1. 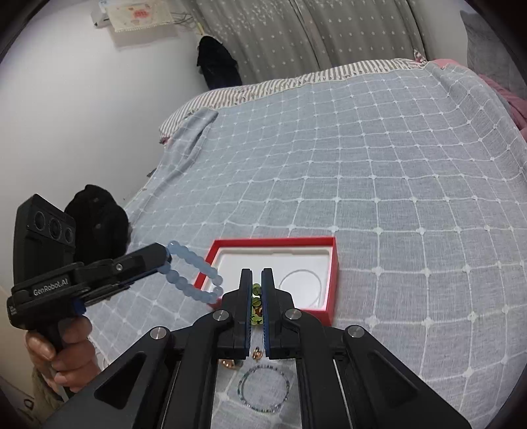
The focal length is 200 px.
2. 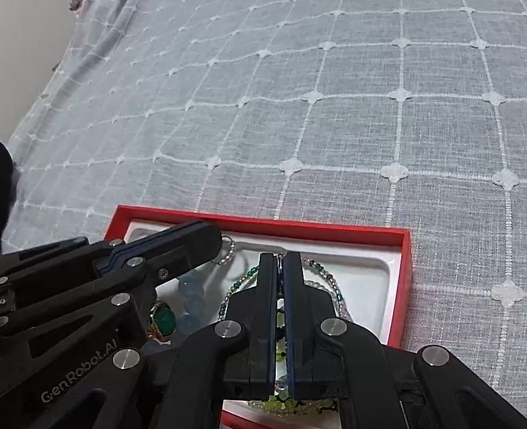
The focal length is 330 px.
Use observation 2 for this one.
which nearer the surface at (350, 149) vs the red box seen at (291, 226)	The red box seen at (291, 226).
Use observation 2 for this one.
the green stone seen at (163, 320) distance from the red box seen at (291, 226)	0.083 m.
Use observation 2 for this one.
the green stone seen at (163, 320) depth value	0.160 m.
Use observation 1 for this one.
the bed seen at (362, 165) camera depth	0.391 m.
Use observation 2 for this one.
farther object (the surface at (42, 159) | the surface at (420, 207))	The surface at (42, 159).
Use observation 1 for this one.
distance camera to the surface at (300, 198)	0.387 m.
